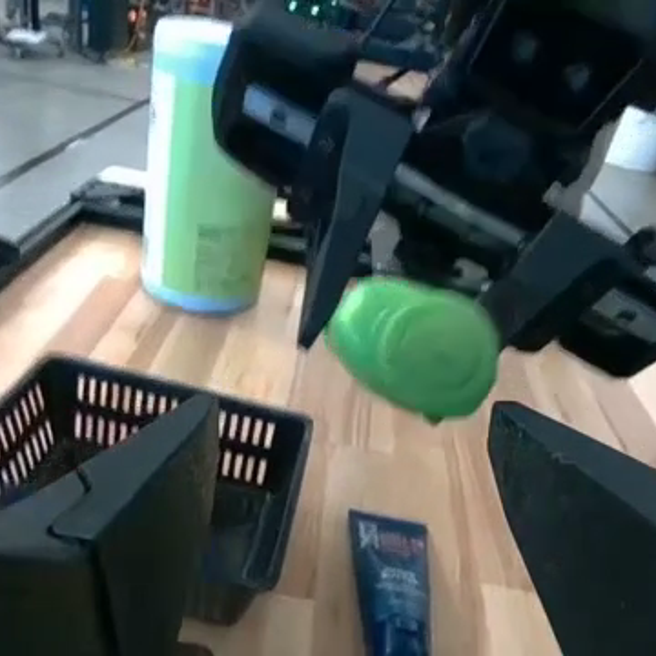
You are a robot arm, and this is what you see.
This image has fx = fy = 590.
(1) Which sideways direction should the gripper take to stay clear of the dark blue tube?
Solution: left
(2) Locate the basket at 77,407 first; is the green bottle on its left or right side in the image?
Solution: right
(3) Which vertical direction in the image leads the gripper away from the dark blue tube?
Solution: up
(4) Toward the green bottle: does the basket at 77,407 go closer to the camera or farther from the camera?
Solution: closer
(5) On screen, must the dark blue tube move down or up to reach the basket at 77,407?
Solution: up
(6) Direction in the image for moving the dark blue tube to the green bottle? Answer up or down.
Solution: up
